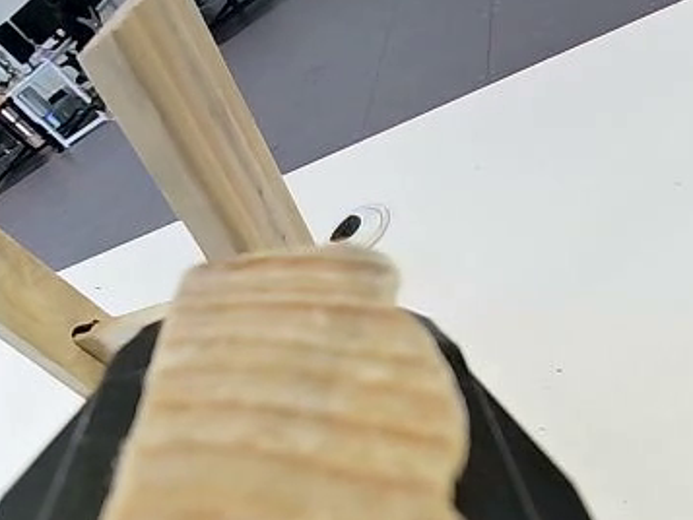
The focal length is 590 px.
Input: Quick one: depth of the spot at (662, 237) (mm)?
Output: 287 millimetres.
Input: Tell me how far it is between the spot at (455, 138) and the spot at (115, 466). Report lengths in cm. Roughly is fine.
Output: 40 centimetres.
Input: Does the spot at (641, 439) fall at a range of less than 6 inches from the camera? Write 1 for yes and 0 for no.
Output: 0
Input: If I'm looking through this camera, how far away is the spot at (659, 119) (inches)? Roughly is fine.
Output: 13 inches.
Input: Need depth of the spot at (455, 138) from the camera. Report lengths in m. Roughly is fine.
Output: 0.43 metres.
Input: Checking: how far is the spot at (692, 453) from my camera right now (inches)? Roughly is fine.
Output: 9 inches.
